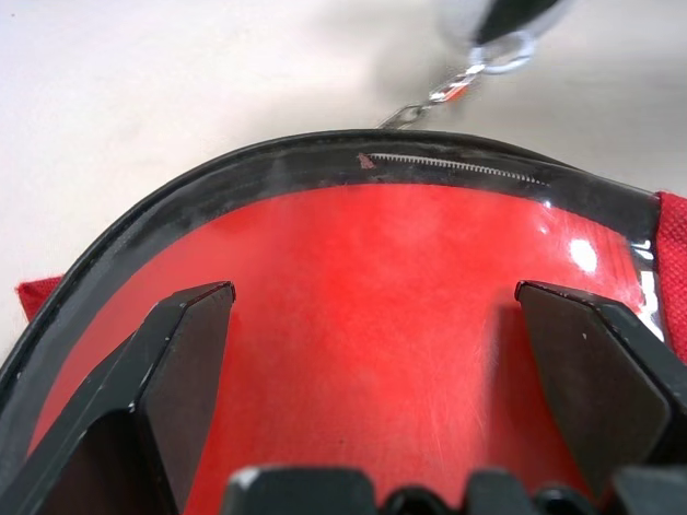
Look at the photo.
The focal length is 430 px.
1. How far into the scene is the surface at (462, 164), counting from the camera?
Judging by eye, the surface at (462, 164) is 132 mm from the camera.
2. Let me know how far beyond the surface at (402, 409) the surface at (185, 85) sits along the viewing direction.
The front-to-back separation from the surface at (402, 409) back to the surface at (185, 85) is 115 mm.
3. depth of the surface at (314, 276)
The depth of the surface at (314, 276) is 115 mm.
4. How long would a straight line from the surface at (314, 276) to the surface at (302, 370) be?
The straight-line distance between the surface at (314, 276) and the surface at (302, 370) is 26 mm.
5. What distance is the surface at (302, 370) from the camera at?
The surface at (302, 370) lies at roughly 100 mm from the camera.
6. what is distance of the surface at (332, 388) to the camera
The range from the camera to the surface at (332, 388) is 97 mm.
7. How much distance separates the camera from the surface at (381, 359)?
The scene depth at the surface at (381, 359) is 101 mm.
